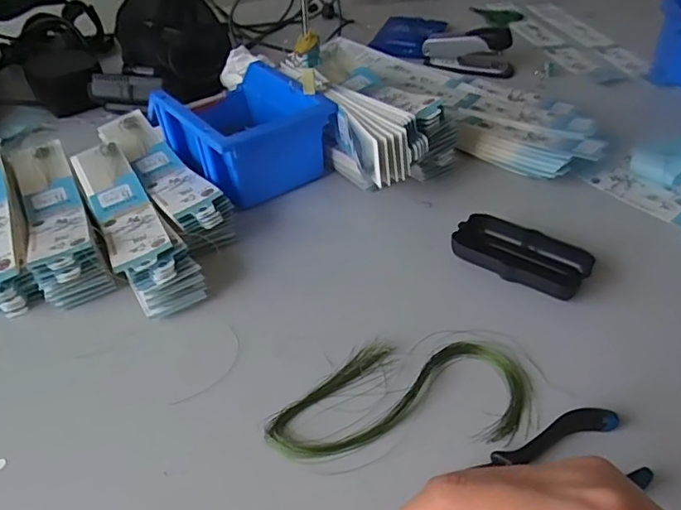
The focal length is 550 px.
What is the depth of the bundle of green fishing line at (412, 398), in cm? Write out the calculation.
Endpoints: (271, 419), (533, 394)
Real span ≈ 18.0 cm
Span in pixels = √((533 - 271)² + (419 - 394)²) = 263 px
Depth = focal length · real span / span in pixels = 550 · 18.0 / 263 = 37.6 cm
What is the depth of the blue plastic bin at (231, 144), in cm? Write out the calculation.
Endpoints: (148, 111), (335, 111)
Real span ≈ 19.0 cm
Span in pixels = 335 - 148 = 187 px
Depth = focal length · real span / span in pixels = 550 · 19.0 / 187 = 55.9 cm
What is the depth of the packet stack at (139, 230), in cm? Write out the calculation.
Endpoints: (77, 154), (185, 309)
Real span ≈ 16.4 cm
Span in pixels = √((185 - 77)² + (309 - 154)²) = 189 px
Depth = focal length · real span / span in pixels = 550 · 16.4 / 189 = 47.7 cm
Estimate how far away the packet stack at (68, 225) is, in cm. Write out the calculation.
Endpoints: (22, 148), (83, 303)
Real span ≈ 14.6 cm
Span in pixels = √((83 - 22)² + (303 - 148)²) = 167 px
Depth = focal length · real span / span in pixels = 550 · 14.6 / 167 = 48.1 cm
